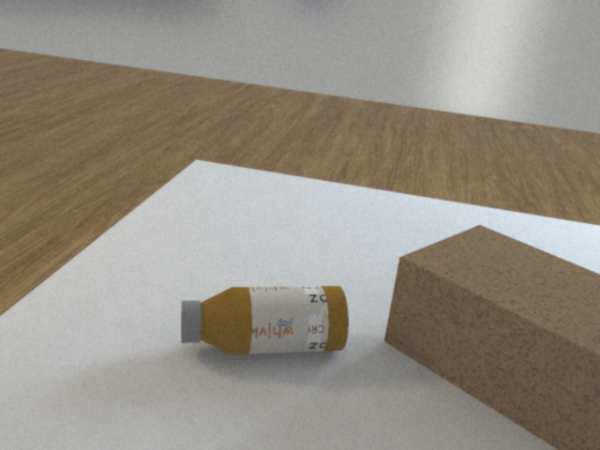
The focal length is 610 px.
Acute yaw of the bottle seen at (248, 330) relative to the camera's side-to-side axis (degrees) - 11 deg
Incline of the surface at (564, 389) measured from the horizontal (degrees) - 90 deg
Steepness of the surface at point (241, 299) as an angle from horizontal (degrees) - 19 deg
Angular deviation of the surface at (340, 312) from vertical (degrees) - 42 deg
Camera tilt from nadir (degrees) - 66 deg
